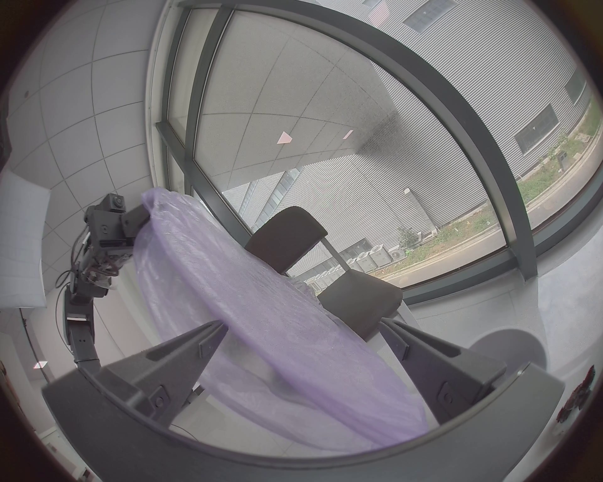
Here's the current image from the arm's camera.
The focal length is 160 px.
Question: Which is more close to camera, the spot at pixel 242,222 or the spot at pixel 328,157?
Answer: spot at pixel 328,157

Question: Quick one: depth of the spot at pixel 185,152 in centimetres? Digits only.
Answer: 132.6

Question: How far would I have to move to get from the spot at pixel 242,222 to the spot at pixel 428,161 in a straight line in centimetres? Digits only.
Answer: 136.6

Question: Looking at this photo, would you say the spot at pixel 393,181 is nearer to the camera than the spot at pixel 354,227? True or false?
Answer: True.

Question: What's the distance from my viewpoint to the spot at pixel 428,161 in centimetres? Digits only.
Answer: 50.0

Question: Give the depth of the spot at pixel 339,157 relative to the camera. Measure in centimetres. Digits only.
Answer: 73.4

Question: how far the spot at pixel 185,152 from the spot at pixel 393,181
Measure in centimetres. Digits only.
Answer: 184.6

